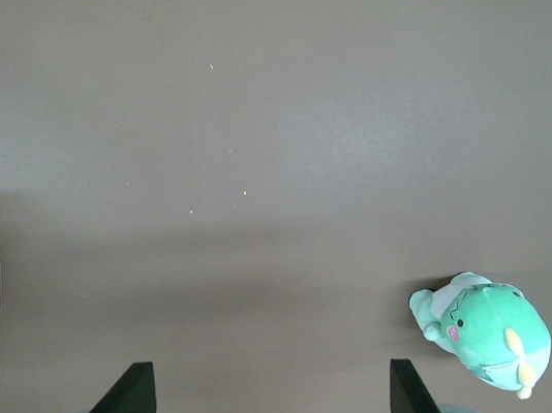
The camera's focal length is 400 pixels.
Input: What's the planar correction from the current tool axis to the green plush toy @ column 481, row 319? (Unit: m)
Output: Right: 0.202 metres / down: 0.070 metres
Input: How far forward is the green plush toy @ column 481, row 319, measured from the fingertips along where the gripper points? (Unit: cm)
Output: 24.2 centimetres
